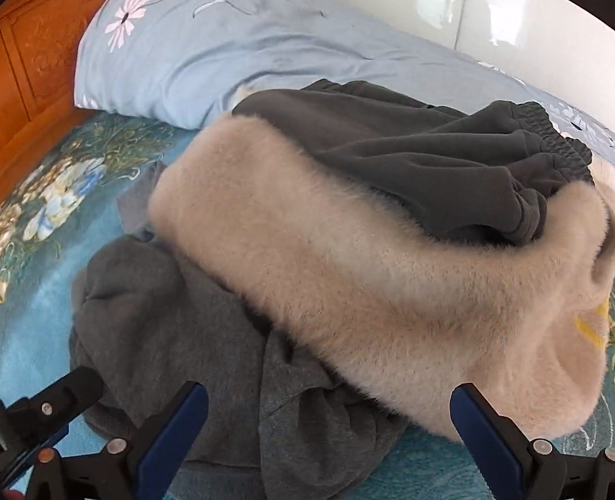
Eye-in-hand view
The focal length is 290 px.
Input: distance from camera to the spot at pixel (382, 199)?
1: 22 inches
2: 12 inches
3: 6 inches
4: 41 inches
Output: 3
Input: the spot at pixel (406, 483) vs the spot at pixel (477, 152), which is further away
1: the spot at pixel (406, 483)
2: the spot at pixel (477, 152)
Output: 2
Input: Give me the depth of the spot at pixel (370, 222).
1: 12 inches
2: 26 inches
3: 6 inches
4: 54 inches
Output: 3
